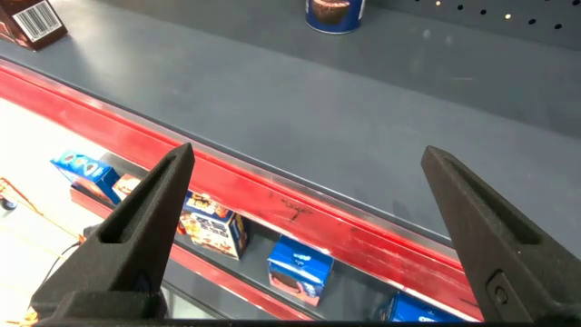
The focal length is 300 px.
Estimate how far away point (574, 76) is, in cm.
32.2
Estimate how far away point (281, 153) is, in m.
0.248
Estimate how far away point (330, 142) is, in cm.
25.8
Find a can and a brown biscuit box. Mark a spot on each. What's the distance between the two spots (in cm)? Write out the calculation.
Can: pixel (333, 14), depth: about 34.5 cm
Brown biscuit box: pixel (33, 27), depth: about 31.9 cm
Offset in the image plane: about 33.2 cm
Depth offset = 34.5 - 31.9 = 2.6 cm
Straight-line distance = sqrt(offset in the image plane^2 + depth offset^2) = sqrt(33.2^2 + 2.6^2) = 33.3 cm
